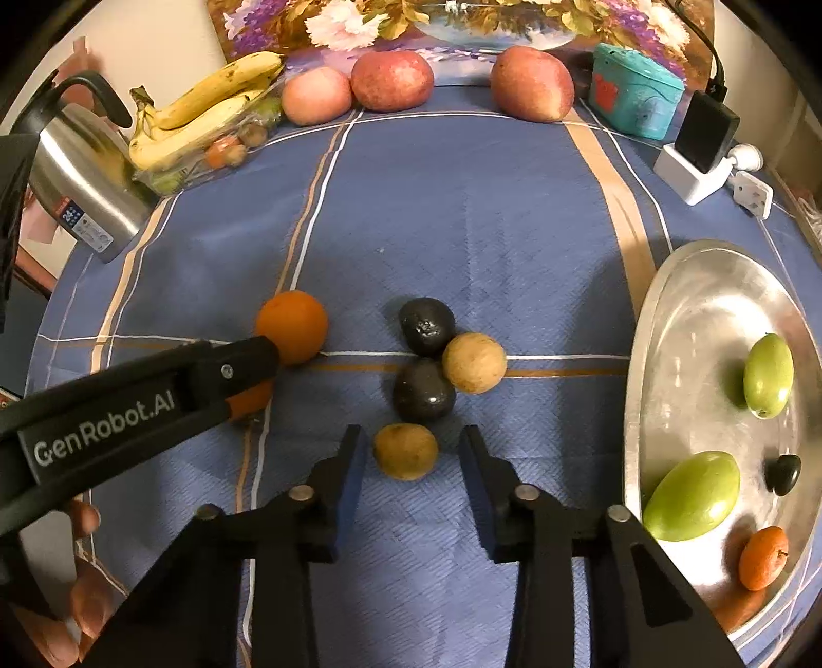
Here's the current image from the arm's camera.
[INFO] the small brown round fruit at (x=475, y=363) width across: 1 inch
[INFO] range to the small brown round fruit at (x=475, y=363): 5 inches
